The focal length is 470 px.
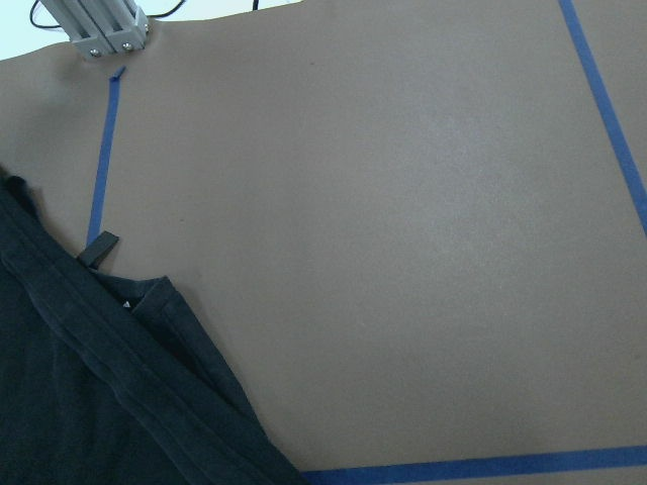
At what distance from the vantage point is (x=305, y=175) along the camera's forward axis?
14.24 inches

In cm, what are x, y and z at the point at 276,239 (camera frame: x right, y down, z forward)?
(-3.5, -0.1, 34.3)

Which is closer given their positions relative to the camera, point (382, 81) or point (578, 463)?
point (578, 463)

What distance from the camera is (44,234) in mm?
370

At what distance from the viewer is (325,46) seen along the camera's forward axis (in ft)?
1.351

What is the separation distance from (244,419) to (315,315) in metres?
0.079

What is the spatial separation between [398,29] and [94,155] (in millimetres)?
285

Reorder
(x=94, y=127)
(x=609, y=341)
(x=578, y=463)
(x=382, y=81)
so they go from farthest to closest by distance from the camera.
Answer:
(x=94, y=127)
(x=382, y=81)
(x=609, y=341)
(x=578, y=463)

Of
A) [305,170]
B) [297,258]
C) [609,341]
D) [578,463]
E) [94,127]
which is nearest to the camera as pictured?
[578,463]

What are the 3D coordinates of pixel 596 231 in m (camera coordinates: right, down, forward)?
(0.179, -0.006, 0.307)

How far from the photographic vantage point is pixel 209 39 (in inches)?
17.23

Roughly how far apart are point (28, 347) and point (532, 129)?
39.8 centimetres

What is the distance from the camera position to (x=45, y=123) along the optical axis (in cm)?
42.9

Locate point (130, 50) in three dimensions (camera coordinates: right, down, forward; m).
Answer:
(-0.182, -0.179, 0.438)

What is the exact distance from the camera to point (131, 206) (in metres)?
0.376

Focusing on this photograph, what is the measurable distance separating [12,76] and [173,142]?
21.0 centimetres

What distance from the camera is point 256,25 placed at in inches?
17.15

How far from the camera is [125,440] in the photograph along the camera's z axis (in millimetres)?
295

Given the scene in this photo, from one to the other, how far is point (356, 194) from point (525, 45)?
0.617ft

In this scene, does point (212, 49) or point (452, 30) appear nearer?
point (452, 30)

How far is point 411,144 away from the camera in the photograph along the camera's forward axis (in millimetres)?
357

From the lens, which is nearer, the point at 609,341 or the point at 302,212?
the point at 609,341

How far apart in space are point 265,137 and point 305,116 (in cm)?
3.8
